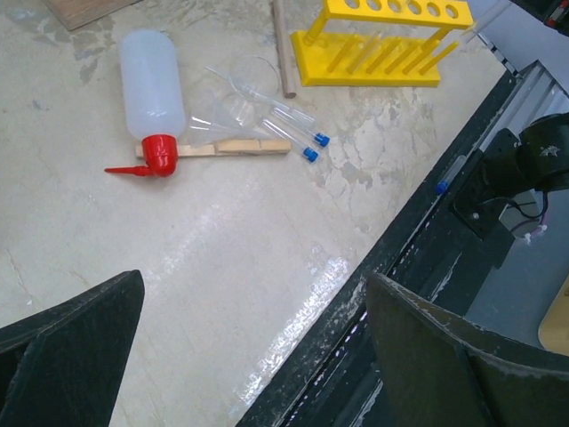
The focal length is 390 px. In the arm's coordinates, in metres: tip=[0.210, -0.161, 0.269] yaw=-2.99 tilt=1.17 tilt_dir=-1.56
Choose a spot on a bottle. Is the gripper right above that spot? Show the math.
Bottle: at (155, 113)
Spot straight below the gripper: (181, 314)
Error right in the image ~ -0.045 m
Error up in the image ~ 0.187 m
Image right, in the arm's axes = (cos(yaw), sin(yaw)) = (cos(-2.99), sin(-2.99)) = (-0.989, -0.151)
Image up, in the arm's axes = (-sin(yaw), cos(yaw)) = (0.151, -0.989)
Move = error right * image right + error up * image up = -0.045 * (-0.989, -0.151) + 0.187 * (0.151, -0.989) = (0.073, -0.178) m
New position = tip + move = (0.210, -0.161) + (0.073, -0.178) = (0.283, -0.339) m
Distance to move = sqrt(0.073**2 + (-0.178)**2) = 0.192 m
Lined up (within 0.02 m)? 0.192 >= 0.02, so no
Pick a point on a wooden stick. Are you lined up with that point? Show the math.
Wooden stick: at (286, 52)
Spot straight below the gripper: (181, 314)
Error right in the image ~ 0.108 m
Error up in the image ~ 0.332 m
Image right, in the arm's axes = (cos(yaw), sin(yaw)) = (cos(-2.99), sin(-2.99)) = (-0.989, -0.151)
Image up, in the arm's axes = (-sin(yaw), cos(yaw)) = (0.151, -0.989)
Move = error right * image right + error up * image up = 0.108 * (-0.989, -0.151) + 0.332 * (0.151, -0.989) = (-0.057, -0.345) m
New position = tip + move = (0.210, -0.161) + (-0.057, -0.345) = (0.153, -0.506) m
Distance to move = sqrt((-0.057)**2 + (-0.345)**2) = 0.350 m
Lined up (within 0.02 m)? 0.350 >= 0.02, so no
